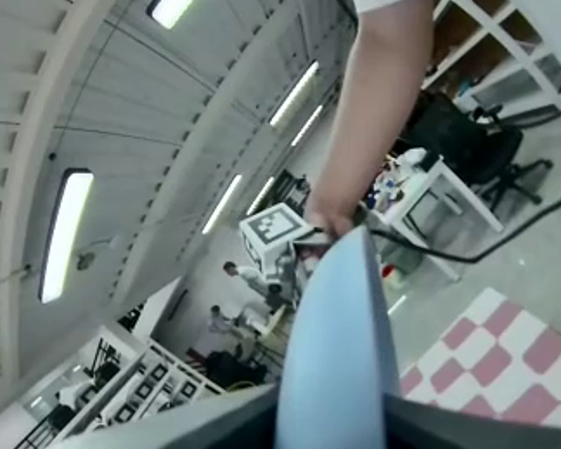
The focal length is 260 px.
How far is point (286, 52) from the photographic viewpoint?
3557 mm

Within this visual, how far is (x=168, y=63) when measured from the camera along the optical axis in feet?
6.84

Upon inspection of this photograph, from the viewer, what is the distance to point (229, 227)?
5.00 metres

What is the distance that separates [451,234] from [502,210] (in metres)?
0.58

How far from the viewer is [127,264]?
3.40 meters

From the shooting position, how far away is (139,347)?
307.0 cm

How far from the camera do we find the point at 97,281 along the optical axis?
2.92m

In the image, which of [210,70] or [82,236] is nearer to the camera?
[82,236]

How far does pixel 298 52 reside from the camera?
384.8cm

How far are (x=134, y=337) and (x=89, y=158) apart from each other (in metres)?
2.48

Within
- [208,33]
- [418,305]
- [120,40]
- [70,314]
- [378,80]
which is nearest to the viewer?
[378,80]

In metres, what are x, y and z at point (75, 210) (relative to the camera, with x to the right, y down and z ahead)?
(-1.433, -0.130, 1.599)

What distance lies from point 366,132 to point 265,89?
13.243 feet

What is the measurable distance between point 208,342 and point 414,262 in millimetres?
4004

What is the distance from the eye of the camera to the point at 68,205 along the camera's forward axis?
1519 millimetres

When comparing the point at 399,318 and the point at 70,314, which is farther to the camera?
the point at 70,314

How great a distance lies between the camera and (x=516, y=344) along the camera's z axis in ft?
1.22

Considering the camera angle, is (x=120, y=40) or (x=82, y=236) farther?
(x=82, y=236)

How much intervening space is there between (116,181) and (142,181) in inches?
15.28

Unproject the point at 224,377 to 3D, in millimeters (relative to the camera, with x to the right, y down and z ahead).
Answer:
(-743, 1918, 2947)

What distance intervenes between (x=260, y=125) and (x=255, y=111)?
55.0cm

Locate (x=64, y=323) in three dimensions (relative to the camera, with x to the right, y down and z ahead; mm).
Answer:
(-2660, 1119, 2569)

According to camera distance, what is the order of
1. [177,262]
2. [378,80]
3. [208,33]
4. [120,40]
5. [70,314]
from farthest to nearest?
[177,262], [70,314], [208,33], [120,40], [378,80]
